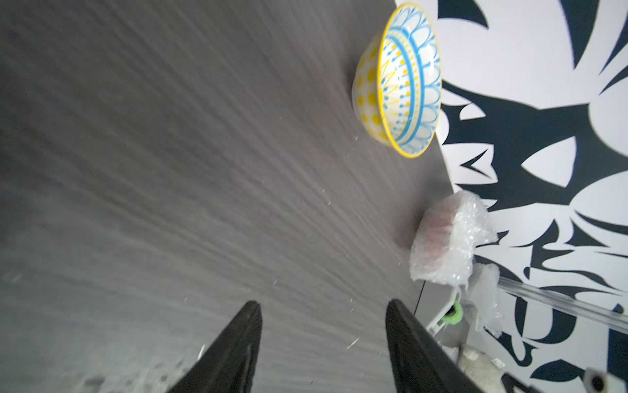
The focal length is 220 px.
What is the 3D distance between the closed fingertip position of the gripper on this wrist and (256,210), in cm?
8.7

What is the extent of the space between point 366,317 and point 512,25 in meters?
0.381

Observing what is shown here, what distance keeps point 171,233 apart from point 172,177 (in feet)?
0.098

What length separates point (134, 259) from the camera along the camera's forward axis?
0.112 meters

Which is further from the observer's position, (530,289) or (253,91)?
(530,289)

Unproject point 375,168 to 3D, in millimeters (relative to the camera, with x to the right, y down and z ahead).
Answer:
(68, -24, 263)

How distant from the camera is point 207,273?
138 millimetres

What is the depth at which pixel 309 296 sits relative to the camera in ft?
0.688

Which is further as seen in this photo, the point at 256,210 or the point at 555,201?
the point at 555,201

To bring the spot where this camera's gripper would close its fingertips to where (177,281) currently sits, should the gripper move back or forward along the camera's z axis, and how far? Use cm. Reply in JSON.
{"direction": "forward", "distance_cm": 3.2}

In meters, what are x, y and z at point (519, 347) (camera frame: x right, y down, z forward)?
(0.640, 0.468, 0.695)

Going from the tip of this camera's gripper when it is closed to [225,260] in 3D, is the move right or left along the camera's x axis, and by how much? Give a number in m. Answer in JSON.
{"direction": "left", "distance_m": 0.062}

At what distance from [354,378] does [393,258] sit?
0.151 m

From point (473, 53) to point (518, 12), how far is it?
5.5 cm

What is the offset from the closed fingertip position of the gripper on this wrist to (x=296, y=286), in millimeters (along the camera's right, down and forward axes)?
(-19, 30, 102)

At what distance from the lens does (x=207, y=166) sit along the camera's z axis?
13.4cm

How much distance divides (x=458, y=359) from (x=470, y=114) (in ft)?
2.127

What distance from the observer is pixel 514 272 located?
28.75 inches

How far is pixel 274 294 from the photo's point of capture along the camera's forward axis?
181mm

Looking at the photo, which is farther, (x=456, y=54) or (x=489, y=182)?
(x=489, y=182)

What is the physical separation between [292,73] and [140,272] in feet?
0.511

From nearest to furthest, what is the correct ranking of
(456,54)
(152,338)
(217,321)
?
(152,338)
(217,321)
(456,54)

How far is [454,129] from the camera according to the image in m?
0.409

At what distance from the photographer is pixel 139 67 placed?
0.352ft

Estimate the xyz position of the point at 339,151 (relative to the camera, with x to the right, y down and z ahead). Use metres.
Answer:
(0.021, -0.036, 0.217)

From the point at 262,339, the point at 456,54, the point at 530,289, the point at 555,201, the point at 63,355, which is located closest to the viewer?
the point at 63,355

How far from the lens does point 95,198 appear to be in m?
0.100
